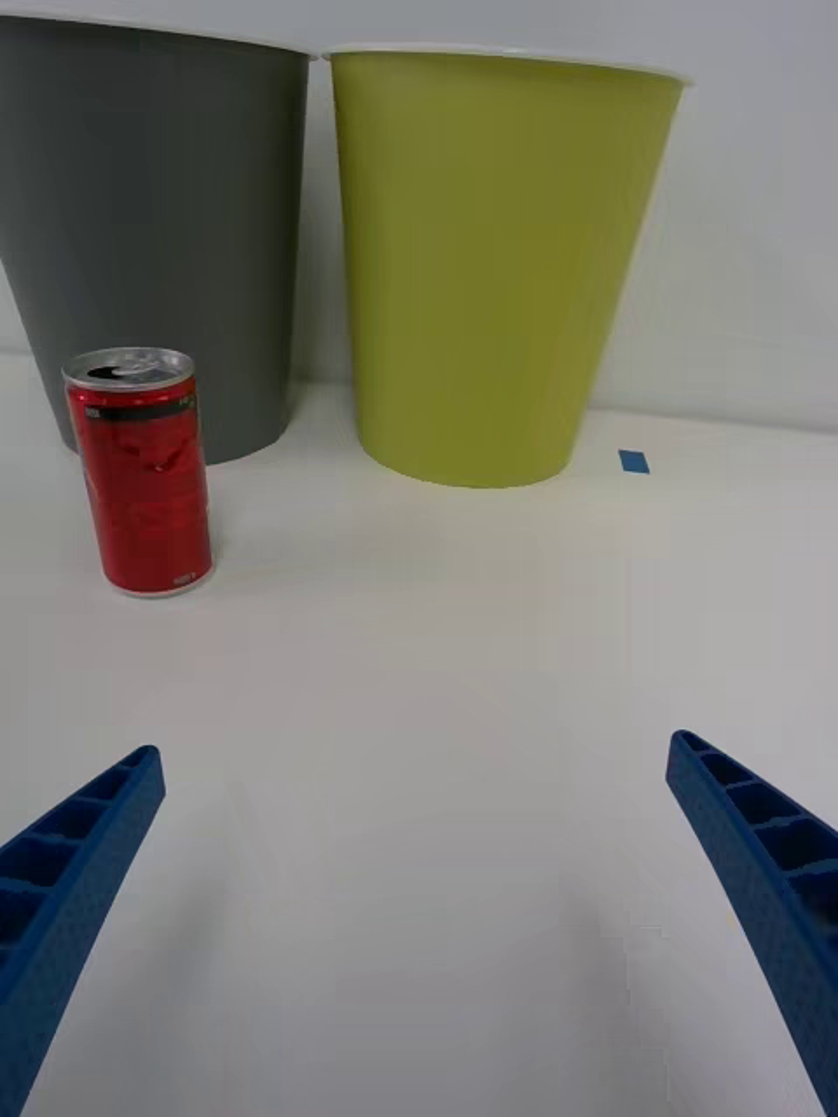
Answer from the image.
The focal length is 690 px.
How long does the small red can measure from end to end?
11.2 cm.
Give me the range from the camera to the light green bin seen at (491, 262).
36.1 cm.
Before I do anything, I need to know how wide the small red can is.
5.0 cm.
